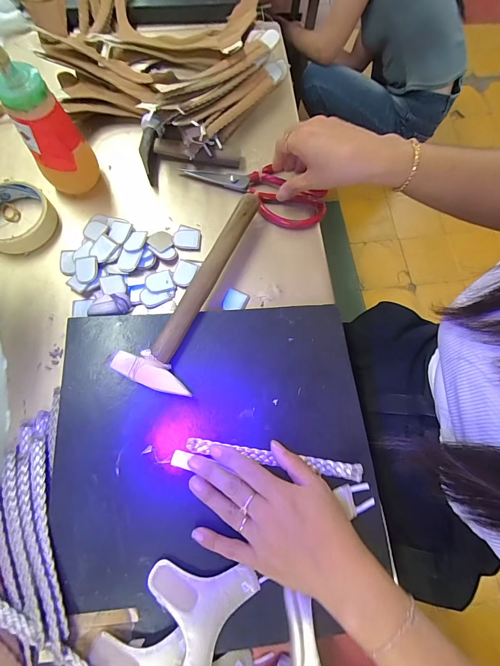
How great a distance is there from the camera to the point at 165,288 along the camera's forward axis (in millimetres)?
380

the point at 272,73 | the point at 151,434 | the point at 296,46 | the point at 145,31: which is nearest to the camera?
the point at 151,434

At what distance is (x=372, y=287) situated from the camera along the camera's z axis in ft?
3.922

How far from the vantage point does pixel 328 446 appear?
1.044 ft

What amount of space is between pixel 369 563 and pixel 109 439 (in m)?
0.251

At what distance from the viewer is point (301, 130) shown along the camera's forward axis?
0.347 metres

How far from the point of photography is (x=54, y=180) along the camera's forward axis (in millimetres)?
394

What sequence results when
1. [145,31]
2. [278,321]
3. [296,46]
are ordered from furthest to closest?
[296,46] → [145,31] → [278,321]

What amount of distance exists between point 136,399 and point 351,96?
1166 millimetres

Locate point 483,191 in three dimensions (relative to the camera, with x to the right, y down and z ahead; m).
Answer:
(0.241, -0.147, 0.334)

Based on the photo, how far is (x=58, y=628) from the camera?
259 millimetres

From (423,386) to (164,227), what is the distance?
0.362m

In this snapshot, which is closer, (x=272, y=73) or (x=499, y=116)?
(x=272, y=73)

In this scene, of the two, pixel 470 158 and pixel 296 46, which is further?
pixel 296 46

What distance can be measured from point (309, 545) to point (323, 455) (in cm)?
8.0

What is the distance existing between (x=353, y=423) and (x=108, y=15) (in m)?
0.671

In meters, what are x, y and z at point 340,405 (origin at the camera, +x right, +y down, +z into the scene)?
(0.094, 0.075, 0.333)

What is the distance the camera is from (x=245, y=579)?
28.4 centimetres

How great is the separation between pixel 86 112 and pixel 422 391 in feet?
1.800

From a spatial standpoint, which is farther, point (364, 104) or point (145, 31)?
point (364, 104)

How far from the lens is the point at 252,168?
1.474 feet

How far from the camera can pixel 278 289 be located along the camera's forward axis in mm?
393

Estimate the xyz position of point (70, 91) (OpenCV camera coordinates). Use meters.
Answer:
(-0.236, -0.317, 0.425)
